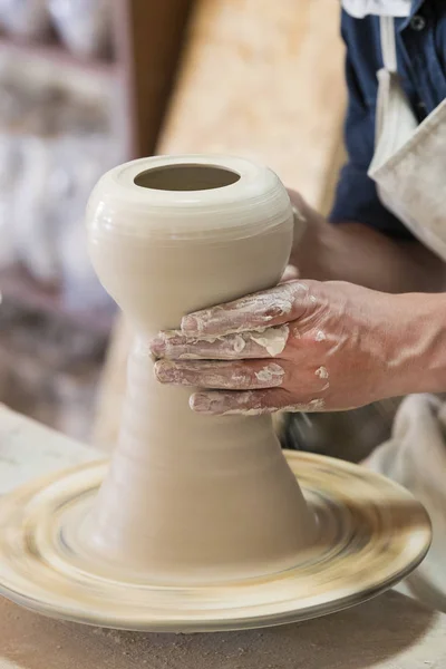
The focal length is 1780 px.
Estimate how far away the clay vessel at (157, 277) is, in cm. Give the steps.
Edge pixels: (200, 158), (200, 570)
Real size ≈ 29.6 cm
Size in the image = 570 - 158 = 412 px
Distance from the camera = focal length * real size / size in the image = 1780 * 29.6 / 412 = 127.9 cm
